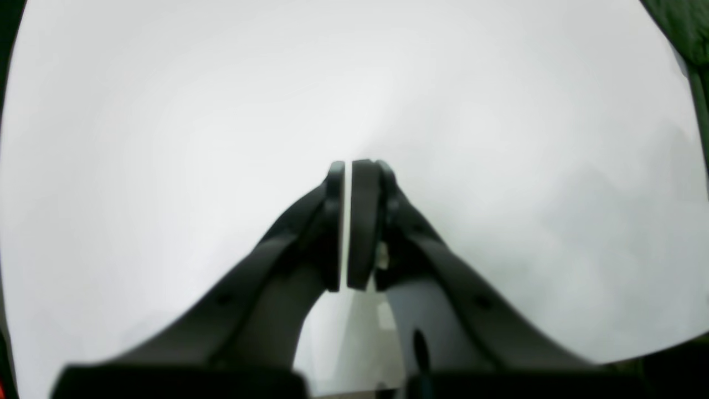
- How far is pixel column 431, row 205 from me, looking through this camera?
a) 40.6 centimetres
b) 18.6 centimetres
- b
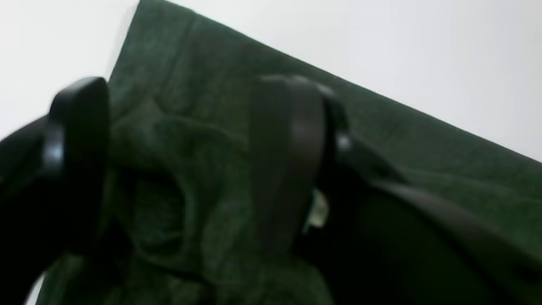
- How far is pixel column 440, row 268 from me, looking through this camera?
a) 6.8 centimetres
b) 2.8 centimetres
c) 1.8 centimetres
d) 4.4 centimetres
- a
